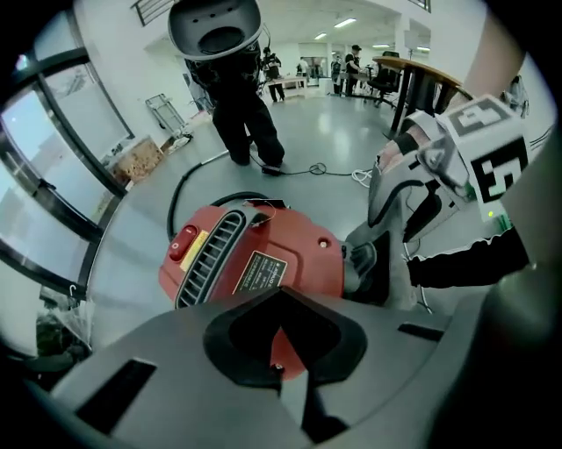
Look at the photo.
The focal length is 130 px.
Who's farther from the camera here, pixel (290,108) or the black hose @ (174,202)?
pixel (290,108)
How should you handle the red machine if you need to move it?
Grip it firmly by its top handle and lift or pull it slowly, keeping the hose and cord from snagging.
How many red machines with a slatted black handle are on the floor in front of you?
There is one red machine on the floor in front of me.
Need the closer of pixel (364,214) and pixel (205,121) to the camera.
pixel (364,214)
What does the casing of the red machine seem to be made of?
The casing seems to be made of hard plastic.
